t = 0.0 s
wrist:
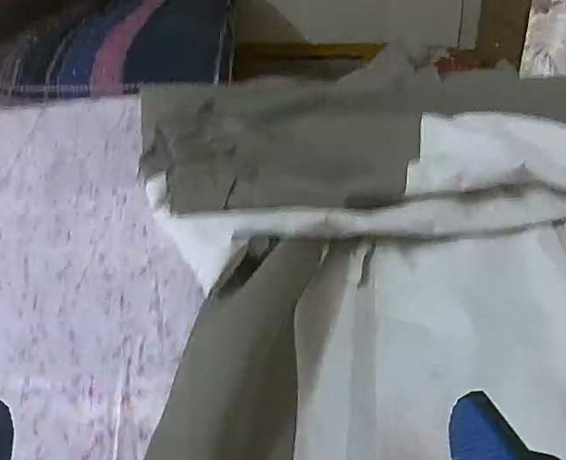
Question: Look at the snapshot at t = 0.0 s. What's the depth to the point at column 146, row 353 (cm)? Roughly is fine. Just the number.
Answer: 27

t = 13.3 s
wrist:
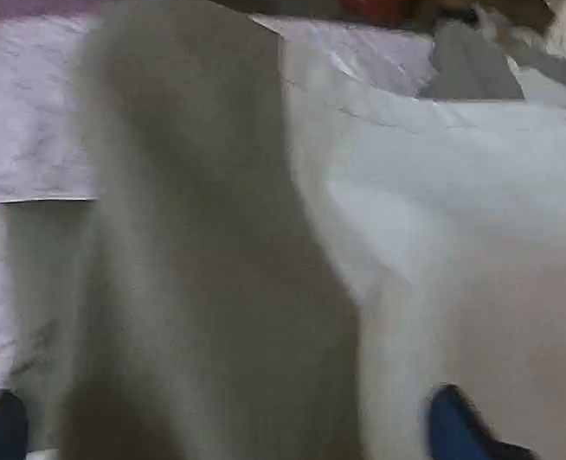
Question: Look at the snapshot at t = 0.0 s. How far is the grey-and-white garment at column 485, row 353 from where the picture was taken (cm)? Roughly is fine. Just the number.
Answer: 25

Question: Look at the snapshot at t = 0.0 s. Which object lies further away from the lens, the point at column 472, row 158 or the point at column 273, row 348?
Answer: point at column 472, row 158

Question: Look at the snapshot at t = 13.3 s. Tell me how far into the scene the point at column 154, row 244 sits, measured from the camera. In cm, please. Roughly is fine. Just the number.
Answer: 16

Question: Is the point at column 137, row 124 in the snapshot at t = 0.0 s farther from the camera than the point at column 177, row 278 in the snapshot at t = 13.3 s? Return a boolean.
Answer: true

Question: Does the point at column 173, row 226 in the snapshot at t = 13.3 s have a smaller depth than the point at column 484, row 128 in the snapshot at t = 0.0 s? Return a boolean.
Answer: true

